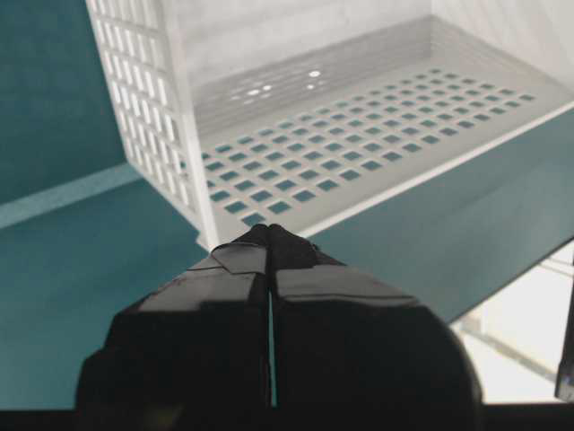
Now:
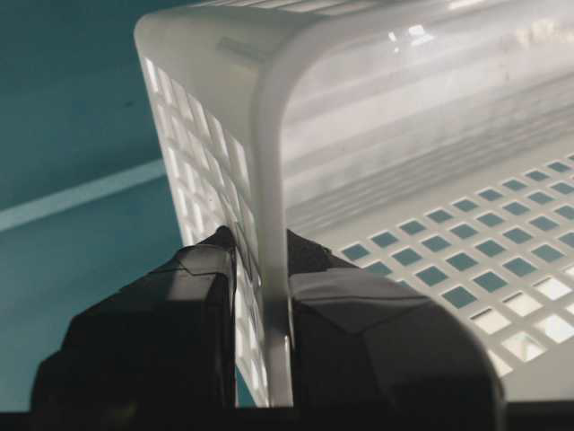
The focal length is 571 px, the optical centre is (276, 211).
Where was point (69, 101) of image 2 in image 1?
hidden
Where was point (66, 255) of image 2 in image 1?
[127, 235]
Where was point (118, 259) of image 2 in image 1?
[180, 242]
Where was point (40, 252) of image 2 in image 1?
[100, 232]
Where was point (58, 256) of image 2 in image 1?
[119, 236]
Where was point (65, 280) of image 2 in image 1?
[124, 264]
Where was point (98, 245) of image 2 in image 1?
[160, 225]
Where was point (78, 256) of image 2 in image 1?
[139, 237]
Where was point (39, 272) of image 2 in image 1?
[97, 254]
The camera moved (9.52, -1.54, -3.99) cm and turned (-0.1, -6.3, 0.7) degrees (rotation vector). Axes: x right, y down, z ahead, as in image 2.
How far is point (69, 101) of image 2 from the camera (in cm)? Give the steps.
Same point in image 1: hidden, so can't triangulate
Depth ≈ 36.6 cm
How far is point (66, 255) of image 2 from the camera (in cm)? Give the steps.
Same point in image 1: (127, 235)
Lens distortion: small
With the camera's turn undone = (127, 235) rotated by (0.1, 6.3, -0.7) degrees = (193, 235)
Shift in x = 193 - 66 = 127 px
Pixels from centre = 193 - 276 = -83 px
Depth = (focal length · move right - pixels from centre · move ahead) / shift = (571 · 9.52 - (-83) · (-3.99)) / 127 = (5435.92 - 331.17) / 127 = 5104.75 / 127 = 40.2 cm
